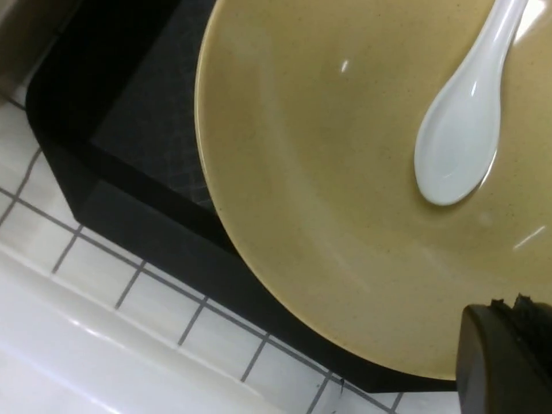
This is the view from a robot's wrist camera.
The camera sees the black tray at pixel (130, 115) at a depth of 30.1 cm.
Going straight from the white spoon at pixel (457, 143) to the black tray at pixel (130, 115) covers 18.1 cm.
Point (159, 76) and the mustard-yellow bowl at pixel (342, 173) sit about 12.2 cm from each other.
